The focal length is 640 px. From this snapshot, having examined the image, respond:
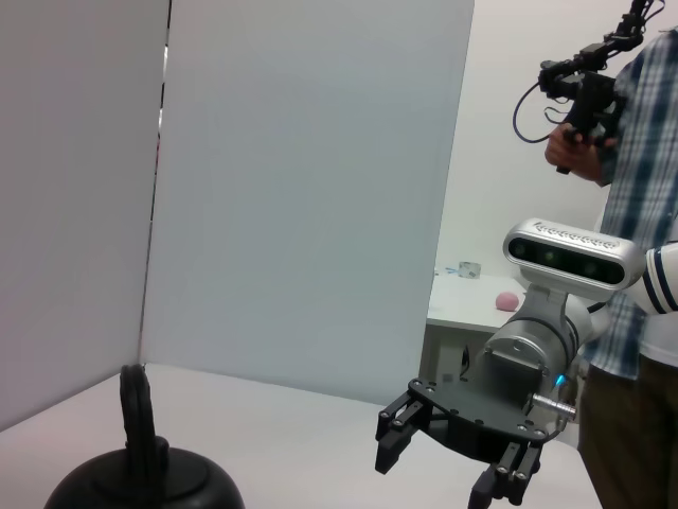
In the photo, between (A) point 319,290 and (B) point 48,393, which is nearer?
(B) point 48,393

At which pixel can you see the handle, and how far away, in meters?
[138,418], 0.375 meters

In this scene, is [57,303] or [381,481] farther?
[57,303]

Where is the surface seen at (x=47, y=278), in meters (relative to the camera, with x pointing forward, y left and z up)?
(0.696, 0.304, -0.023)

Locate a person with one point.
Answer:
(635, 212)

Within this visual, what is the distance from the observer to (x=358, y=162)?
0.85m

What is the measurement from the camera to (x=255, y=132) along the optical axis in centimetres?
86.9

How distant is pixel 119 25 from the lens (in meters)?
0.76

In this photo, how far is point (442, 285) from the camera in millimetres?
2415

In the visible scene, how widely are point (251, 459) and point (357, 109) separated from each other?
1.491 ft

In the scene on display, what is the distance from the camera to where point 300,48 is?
0.85m

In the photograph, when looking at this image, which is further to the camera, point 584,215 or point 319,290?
point 584,215

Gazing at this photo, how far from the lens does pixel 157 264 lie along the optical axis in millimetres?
909

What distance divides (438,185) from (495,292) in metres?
1.64

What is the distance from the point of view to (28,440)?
64.7 cm

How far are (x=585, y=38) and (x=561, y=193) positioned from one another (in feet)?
2.18

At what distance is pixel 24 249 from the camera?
0.65 metres

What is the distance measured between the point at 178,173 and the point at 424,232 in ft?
1.13

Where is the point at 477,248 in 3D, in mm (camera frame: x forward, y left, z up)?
(2934, -661, 39)
